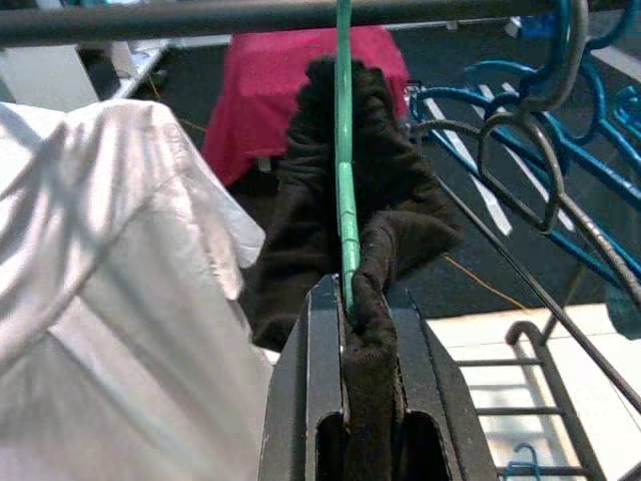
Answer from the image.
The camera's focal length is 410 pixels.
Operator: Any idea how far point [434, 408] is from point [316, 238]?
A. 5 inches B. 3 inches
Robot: B.
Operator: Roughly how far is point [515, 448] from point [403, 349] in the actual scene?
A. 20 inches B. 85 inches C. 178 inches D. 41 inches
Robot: D.
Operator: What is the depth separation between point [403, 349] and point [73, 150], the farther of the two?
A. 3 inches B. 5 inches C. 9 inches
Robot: C.
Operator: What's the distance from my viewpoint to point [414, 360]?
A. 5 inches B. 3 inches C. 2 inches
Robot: B.
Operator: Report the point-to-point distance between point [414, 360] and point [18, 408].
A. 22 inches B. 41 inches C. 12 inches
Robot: C.
